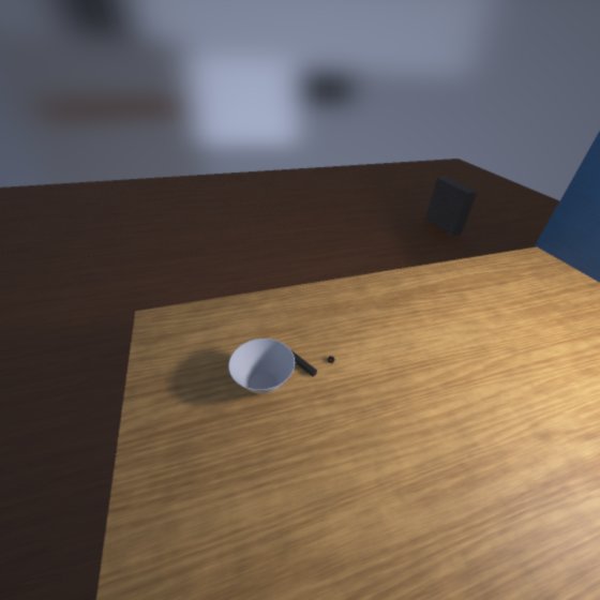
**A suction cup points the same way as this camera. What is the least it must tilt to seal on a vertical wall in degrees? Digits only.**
39

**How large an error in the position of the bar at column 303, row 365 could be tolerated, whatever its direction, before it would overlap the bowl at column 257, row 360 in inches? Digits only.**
2.1

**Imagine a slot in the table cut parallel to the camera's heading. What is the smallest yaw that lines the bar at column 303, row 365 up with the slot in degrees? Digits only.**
47

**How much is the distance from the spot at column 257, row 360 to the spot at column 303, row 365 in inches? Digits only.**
5.0

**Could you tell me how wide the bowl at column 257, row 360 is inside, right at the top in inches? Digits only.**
6.3

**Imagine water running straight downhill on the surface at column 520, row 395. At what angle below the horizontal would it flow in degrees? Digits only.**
0

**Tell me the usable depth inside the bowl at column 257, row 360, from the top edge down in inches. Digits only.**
3.2

